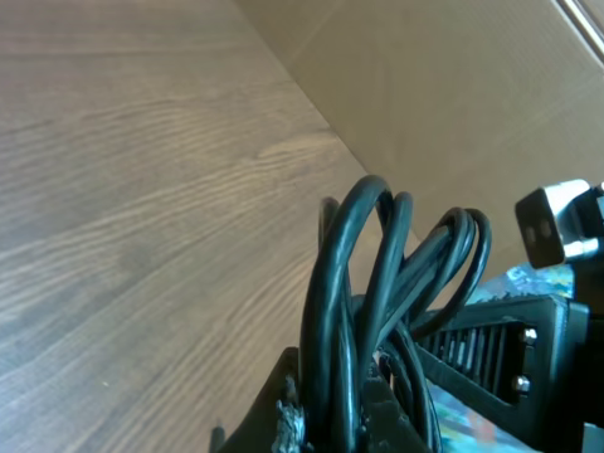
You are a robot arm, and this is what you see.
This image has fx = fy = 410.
Guess how far point (287, 151) is from the lens. In millimeters, please. Digits only.
704
Guess how far point (534, 347) is from the lens. In millimeters, please. Digits only.
169
Guess how far point (173, 330) is from the lens. In millimeters, please. Digits only.
425
Guess how far point (67, 340) is from the lens. In millimeters, please. Digits only.
364
Guess how far point (116, 152) is from the lens. In millimeters, please. Digits only.
491
Guess how far point (34, 381) is from the lens. In millimeters, please. Digits only.
336
What's the range from the camera to point (224, 208) in millimeters? Digits only.
551
